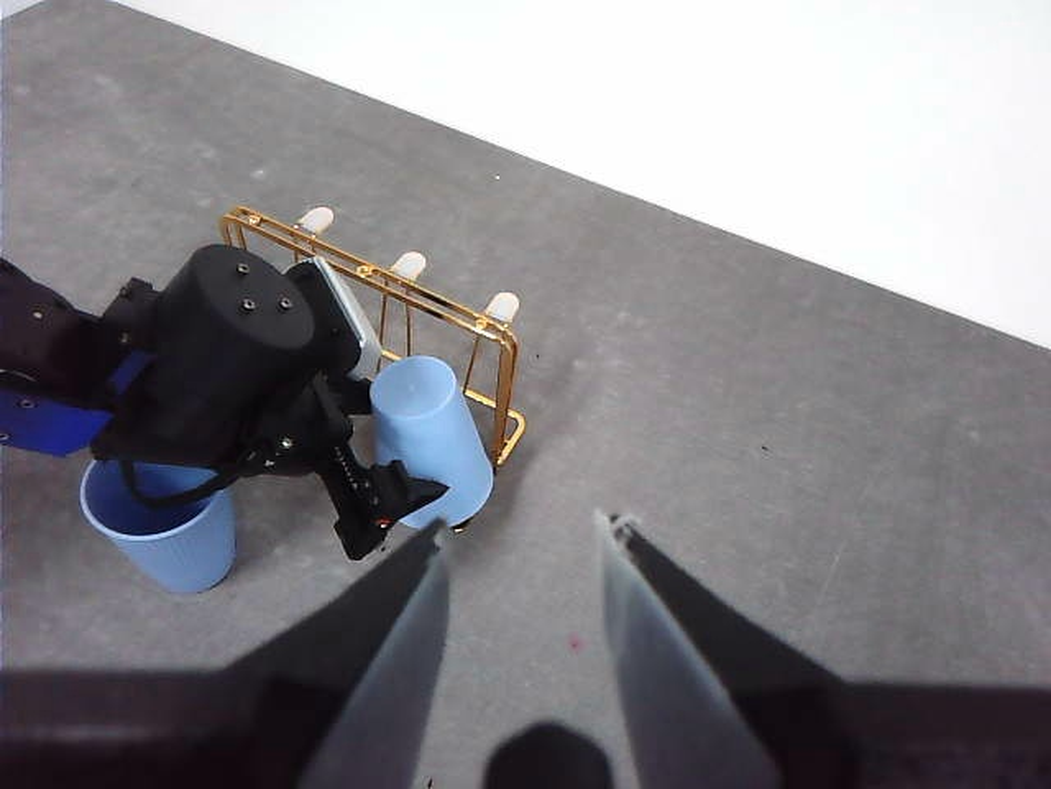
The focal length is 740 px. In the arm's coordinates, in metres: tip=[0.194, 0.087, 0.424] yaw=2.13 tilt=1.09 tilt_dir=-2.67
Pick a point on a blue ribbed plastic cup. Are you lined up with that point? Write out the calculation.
Blue ribbed plastic cup: at (181, 543)
Where the gripper would land, going straight down: below the image
Offset right in the image ~ -0.163 m
Offset up in the image ~ 0.165 m
Image right, in the arm's axes = (cos(yaw), sin(yaw)) = (cos(2.13), sin(2.13)) = (-0.531, 0.848)
Image up, in the arm's axes = (-sin(yaw), cos(yaw)) = (-0.848, -0.531)
Move = offset right * image right + offset up * image up = -0.163 * (-0.531, 0.848) + 0.165 * (-0.848, -0.531) = (-0.053, -0.226) m
Goal = tip + move = (0.194, 0.087) + (-0.053, -0.226) = (0.141, -0.139) m
Distance to move = sqrt((-0.053)**2 + (-0.226)**2) = 0.232 m
Lined up (within 0.02 m)? 0.232 >= 0.02, so no
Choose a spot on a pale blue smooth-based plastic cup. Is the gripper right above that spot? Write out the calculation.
Pale blue smooth-based plastic cup: at (424, 423)
Where the gripper would land, going straight down: below the image
Offset right in the image ~ -0.028 m
Offset up in the image ~ 0.228 m
Image right, in the arm's axes = (cos(yaw), sin(yaw)) = (cos(2.13), sin(2.13)) = (-0.531, 0.848)
Image up, in the arm's axes = (-sin(yaw), cos(yaw)) = (-0.848, -0.531)
Move = offset right * image right + offset up * image up = -0.028 * (-0.531, 0.848) + 0.228 * (-0.848, -0.531) = (-0.178, -0.145) m
Goal = tip + move = (0.194, 0.087) + (-0.178, -0.145) = (0.016, -0.058) m
Distance to move = sqrt((-0.178)**2 + (-0.145)**2) = 0.230 m
Lined up (within 0.02 m)? 0.230 >= 0.02, so no
